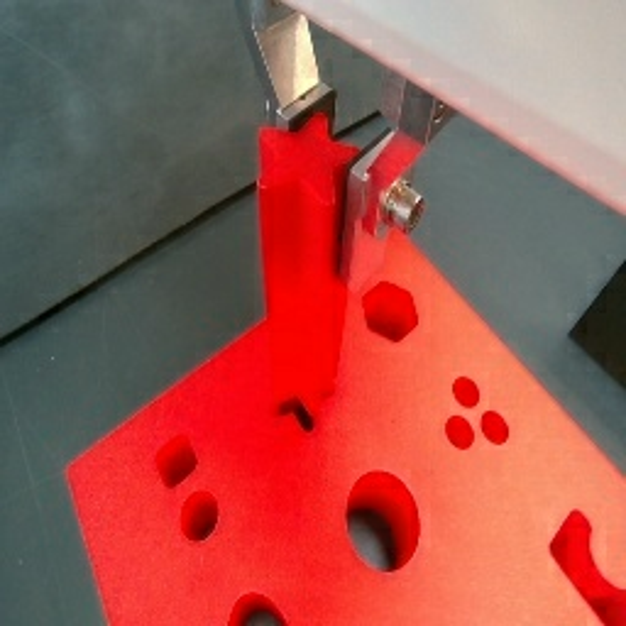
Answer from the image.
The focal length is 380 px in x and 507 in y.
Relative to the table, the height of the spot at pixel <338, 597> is 5.0 cm.
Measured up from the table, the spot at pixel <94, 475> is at 4.9 cm.
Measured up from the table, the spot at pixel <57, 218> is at 4.0 cm.
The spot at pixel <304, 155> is 16.6 cm above the table.
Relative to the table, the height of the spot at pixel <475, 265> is 0.0 cm.
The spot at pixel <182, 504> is 5.0 cm above the table.
